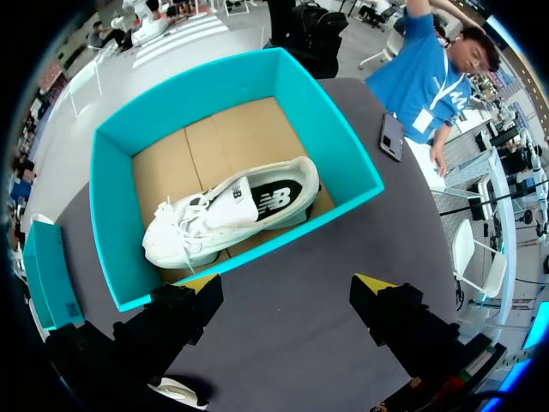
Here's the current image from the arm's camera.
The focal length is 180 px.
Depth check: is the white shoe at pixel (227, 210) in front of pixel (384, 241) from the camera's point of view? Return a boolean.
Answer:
true
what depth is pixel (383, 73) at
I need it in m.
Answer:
0.506 meters
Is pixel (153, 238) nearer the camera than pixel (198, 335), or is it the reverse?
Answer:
pixel (198, 335)
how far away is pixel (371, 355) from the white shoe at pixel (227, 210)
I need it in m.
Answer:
0.441 meters
